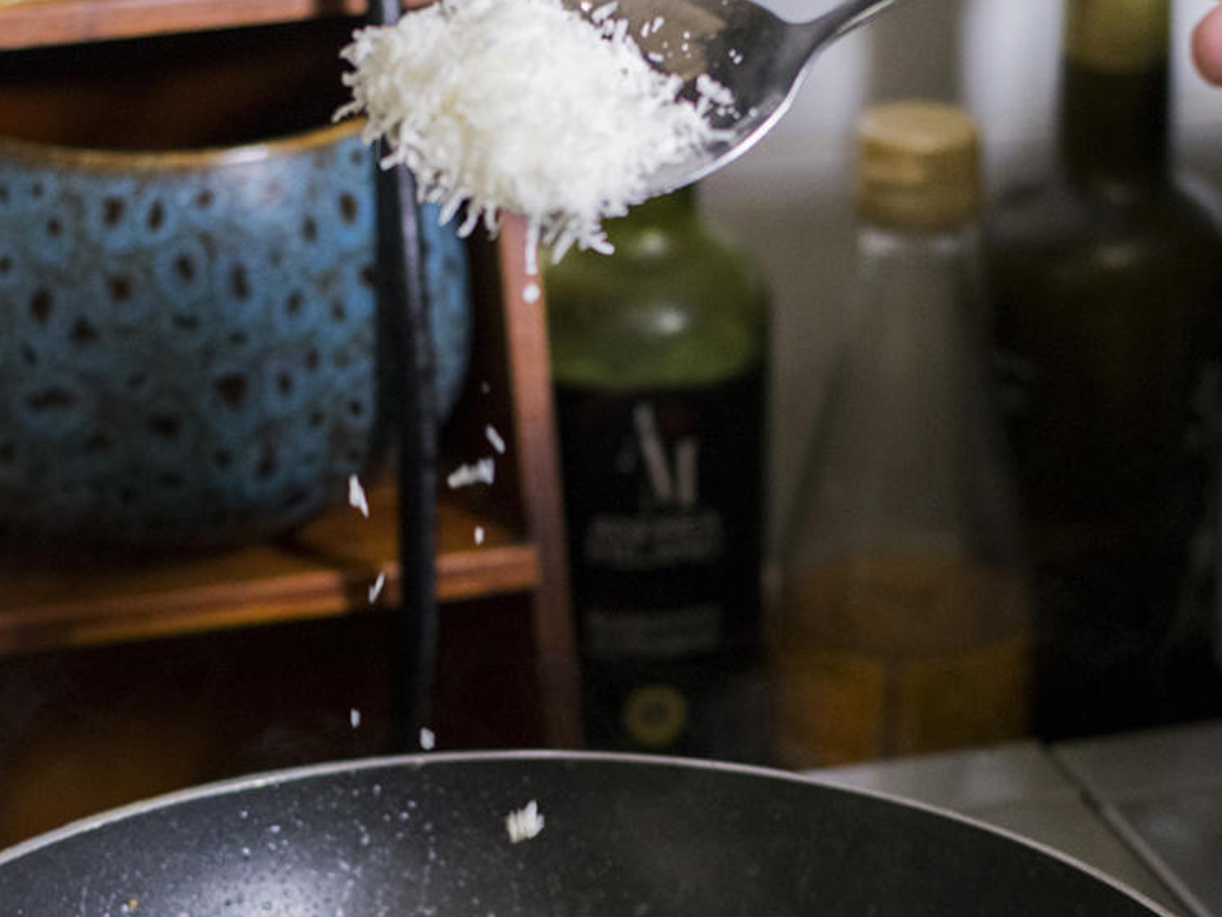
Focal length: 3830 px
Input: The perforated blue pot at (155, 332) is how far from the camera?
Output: About 96.5 cm.
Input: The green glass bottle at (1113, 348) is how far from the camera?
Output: About 109.0 cm.
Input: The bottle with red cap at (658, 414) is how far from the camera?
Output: About 103.0 cm.
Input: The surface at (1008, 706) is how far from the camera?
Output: About 107.2 cm.
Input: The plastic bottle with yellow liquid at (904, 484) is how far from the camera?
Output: About 109.3 cm.
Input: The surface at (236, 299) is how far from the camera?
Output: About 96.5 cm.
